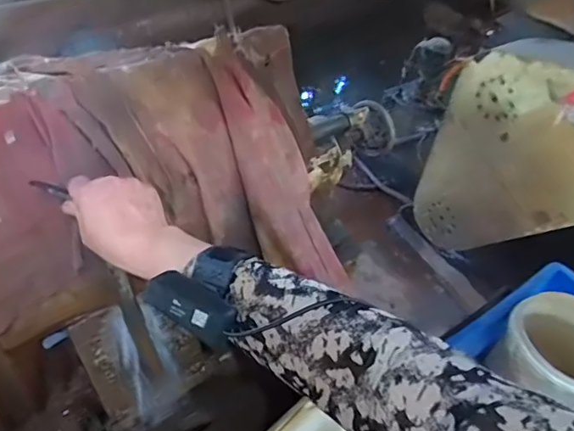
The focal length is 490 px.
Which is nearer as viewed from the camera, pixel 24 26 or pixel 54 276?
pixel 54 276

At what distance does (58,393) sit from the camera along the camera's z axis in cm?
72.5

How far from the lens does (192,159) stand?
1.960 ft

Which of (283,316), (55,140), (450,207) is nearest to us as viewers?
(283,316)

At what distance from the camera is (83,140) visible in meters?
0.524

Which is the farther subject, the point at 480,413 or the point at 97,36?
the point at 97,36

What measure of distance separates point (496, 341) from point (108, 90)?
690 millimetres

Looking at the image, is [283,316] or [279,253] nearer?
[283,316]

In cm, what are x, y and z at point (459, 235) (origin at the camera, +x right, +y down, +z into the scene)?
(57.3, 6.7, 169.3)

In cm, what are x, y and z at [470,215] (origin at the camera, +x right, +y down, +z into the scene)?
(57.8, -0.1, 160.8)

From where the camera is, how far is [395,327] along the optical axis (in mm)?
336

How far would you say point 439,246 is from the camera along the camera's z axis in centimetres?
187.7

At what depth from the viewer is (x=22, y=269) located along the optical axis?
0.499 m

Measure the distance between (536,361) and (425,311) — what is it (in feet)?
3.596

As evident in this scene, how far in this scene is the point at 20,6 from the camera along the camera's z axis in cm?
215.9

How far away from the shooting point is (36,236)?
503mm

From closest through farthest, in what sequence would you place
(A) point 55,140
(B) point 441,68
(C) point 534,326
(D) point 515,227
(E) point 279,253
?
(A) point 55,140
(E) point 279,253
(C) point 534,326
(D) point 515,227
(B) point 441,68

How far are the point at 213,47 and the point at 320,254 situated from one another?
0.987 feet

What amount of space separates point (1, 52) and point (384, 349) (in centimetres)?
250.3

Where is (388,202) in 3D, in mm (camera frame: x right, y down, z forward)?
(440, -57, 2195)

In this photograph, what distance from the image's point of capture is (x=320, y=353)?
0.343 meters

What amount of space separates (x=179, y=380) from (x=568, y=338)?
61.3 centimetres
